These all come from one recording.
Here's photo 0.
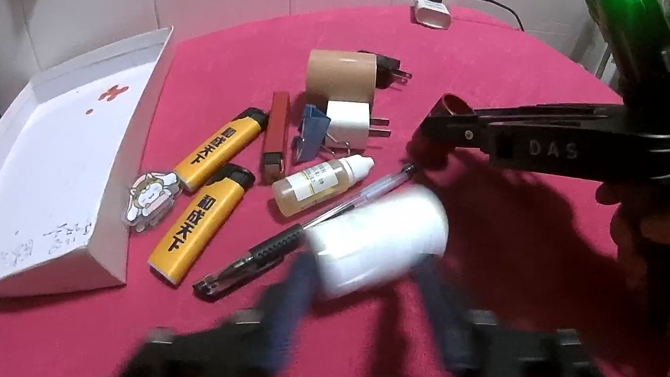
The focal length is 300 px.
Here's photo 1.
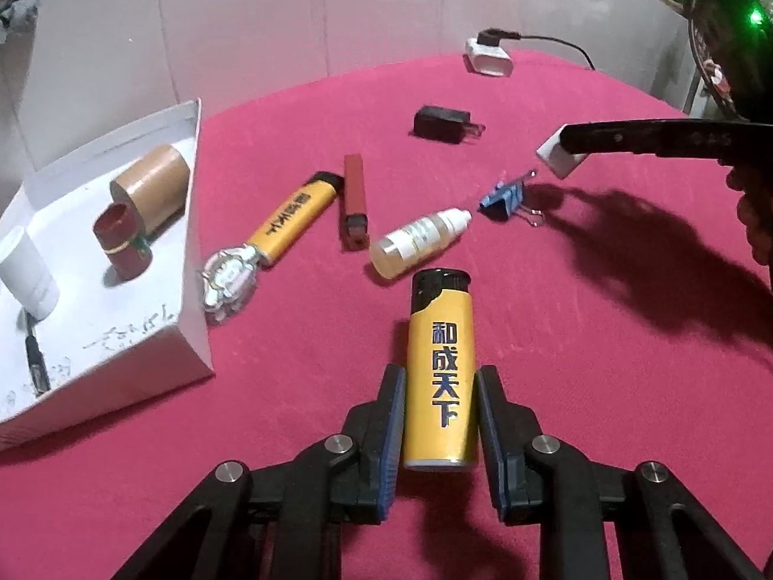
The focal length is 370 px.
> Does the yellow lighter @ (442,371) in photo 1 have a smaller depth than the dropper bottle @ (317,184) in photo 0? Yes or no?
yes
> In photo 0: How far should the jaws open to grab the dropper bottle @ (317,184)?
about 20mm
